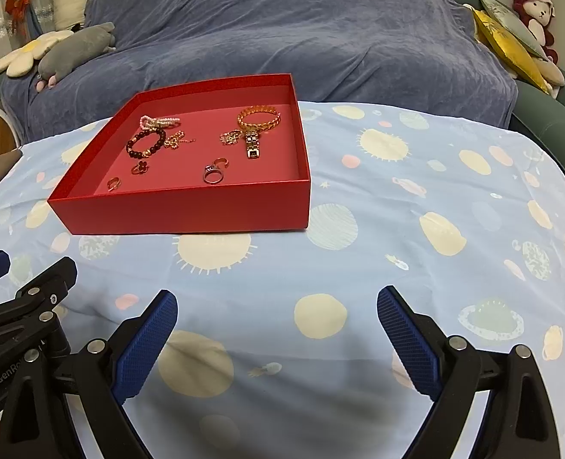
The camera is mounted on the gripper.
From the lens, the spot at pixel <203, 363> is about 0.15 m away.
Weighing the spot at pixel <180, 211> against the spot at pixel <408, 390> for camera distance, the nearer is the spot at pixel <408, 390>.
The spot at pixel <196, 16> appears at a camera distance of 0.83 m.
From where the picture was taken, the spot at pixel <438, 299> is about 0.17 m away.
